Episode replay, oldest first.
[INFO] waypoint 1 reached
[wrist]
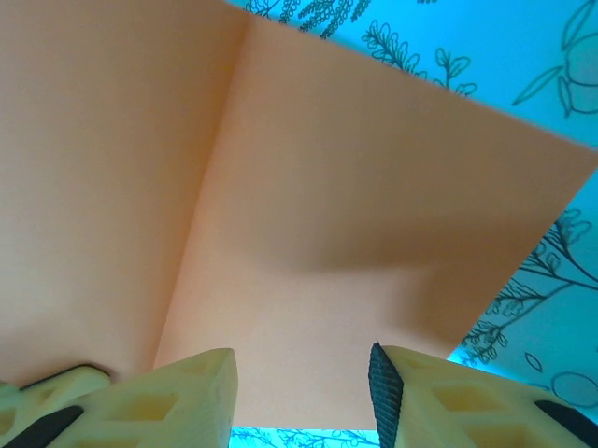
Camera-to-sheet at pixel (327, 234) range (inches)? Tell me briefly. The sheet at pixel (327, 234) sits about 4.2 in away.
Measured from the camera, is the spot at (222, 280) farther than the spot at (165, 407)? yes
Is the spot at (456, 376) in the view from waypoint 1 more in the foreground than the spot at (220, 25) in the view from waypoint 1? yes
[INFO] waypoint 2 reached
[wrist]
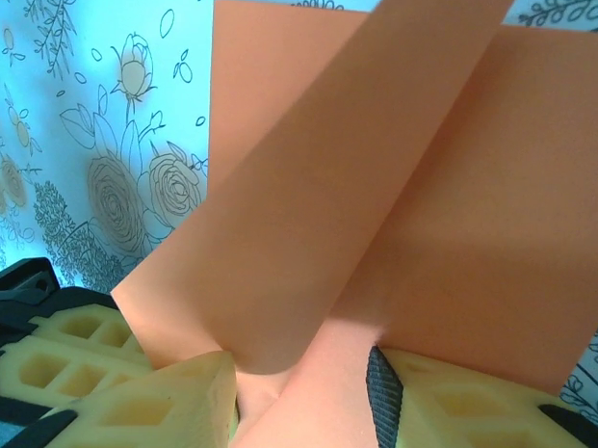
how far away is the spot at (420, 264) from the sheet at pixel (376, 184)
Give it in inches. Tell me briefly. My estimate is 0.8 in.
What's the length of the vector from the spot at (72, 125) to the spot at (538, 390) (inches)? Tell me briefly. Straight line: 6.8 in.
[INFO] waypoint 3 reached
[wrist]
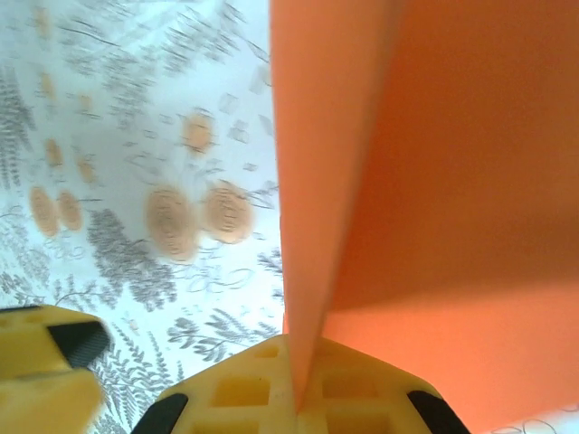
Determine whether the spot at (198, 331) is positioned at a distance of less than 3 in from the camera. no
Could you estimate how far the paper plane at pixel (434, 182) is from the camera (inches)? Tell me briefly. Looks like 4.4 in.
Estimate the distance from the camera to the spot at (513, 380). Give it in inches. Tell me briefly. 4.3 in from the camera.
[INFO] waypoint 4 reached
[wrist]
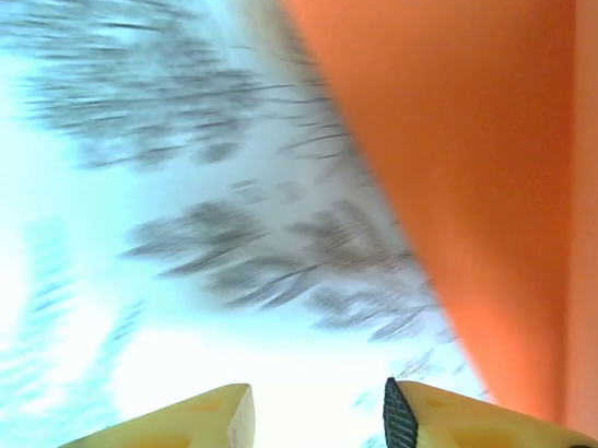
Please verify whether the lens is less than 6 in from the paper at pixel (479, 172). yes
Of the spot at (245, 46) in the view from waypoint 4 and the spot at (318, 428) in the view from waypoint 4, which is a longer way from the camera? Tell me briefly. Farther: the spot at (318, 428) in the view from waypoint 4
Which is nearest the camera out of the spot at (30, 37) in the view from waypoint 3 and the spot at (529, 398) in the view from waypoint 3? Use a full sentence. The spot at (529, 398) in the view from waypoint 3 is the nearer one.
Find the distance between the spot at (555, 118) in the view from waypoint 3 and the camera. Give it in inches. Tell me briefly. It's about 3.6 in away.
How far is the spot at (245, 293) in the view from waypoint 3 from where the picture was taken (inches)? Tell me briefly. 6.6 in or so.
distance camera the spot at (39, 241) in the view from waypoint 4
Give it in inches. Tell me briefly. About 4.0 in from the camera.
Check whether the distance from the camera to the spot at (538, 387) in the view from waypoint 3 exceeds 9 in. no
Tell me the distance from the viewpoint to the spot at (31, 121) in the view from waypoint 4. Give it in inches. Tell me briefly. 3.8 in from the camera.
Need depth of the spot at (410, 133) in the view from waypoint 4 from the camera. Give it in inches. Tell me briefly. 4.2 in or so.
